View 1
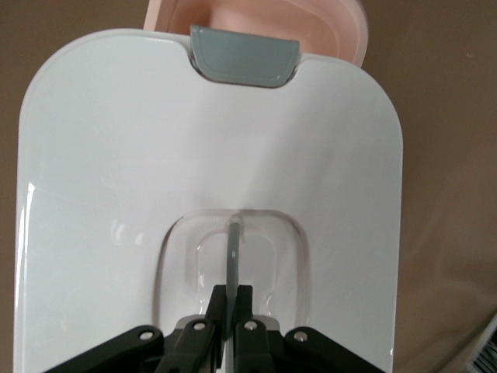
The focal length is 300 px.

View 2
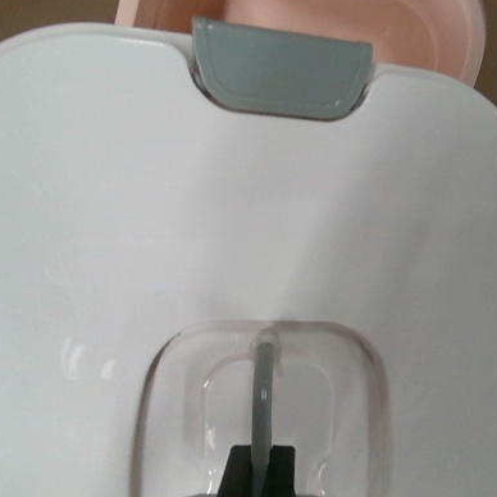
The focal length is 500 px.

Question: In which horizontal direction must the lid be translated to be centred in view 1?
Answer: right

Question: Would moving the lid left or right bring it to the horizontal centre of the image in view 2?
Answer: right

